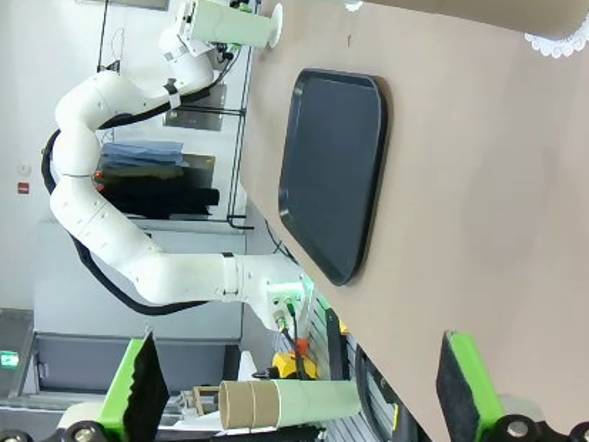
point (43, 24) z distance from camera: 158 inches
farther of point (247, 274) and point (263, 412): Point (247, 274)
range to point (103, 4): 162 inches
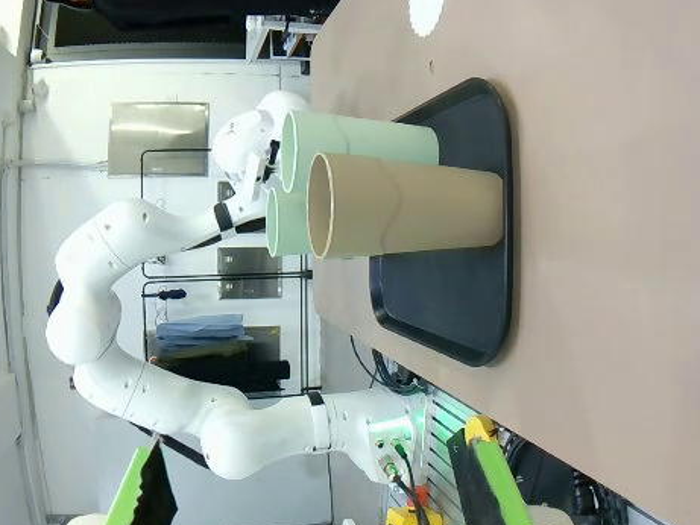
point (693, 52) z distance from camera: 10 inches
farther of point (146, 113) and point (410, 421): Point (146, 113)
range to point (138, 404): 35 inches
